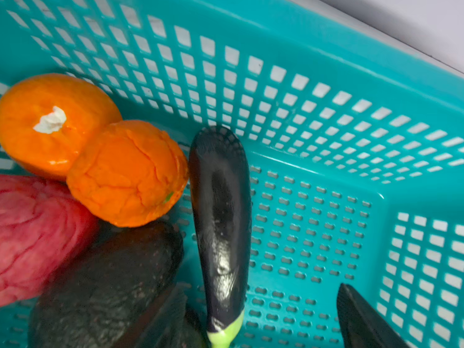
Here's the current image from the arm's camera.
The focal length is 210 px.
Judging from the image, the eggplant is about 14.5 cm long.
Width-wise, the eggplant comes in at 3.5 cm.
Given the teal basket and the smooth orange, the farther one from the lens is the smooth orange.
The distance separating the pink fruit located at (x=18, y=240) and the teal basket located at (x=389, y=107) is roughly 18.6 cm.
